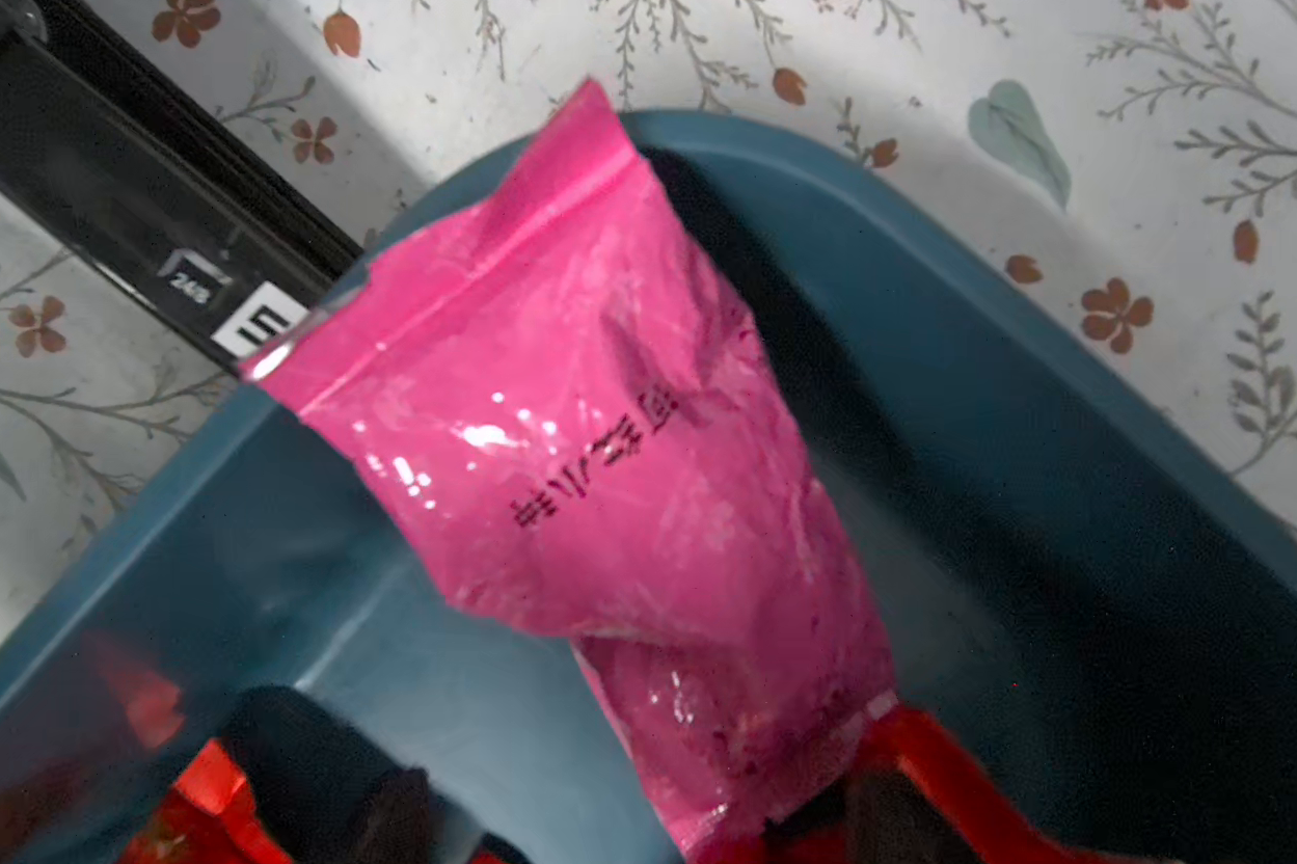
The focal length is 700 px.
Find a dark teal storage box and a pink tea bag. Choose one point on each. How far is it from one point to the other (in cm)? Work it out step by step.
Dark teal storage box: at (1042, 613), depth ~ 14.4 cm
Pink tea bag: at (536, 383), depth ~ 8.8 cm
Gap in the image plane ~ 10.4 cm
Depth gap = 14.4 - 8.8 = 5.6 cm
Straight-line distance = sqrt(gap in the image plane**2 + depth gap**2) = sqrt(10.4**2 + 5.6**2) = 11.8 cm
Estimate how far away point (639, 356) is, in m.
0.09
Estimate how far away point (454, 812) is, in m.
0.15
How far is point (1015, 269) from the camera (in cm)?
16.3
